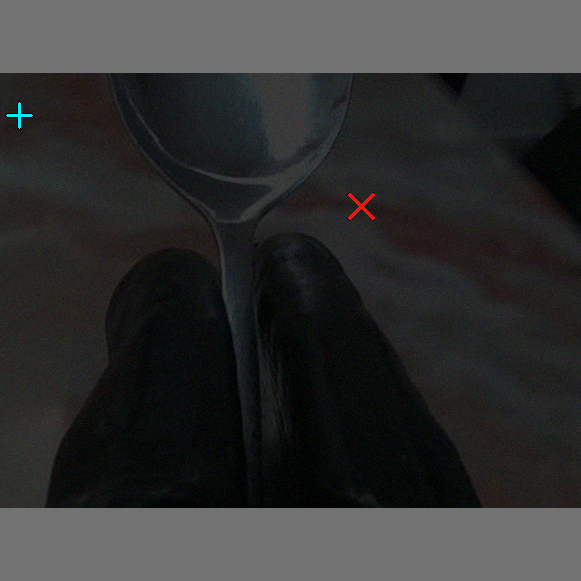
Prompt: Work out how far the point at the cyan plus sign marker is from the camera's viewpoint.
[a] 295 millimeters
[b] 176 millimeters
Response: a

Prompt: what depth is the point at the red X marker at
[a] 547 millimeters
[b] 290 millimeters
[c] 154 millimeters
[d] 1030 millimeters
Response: b

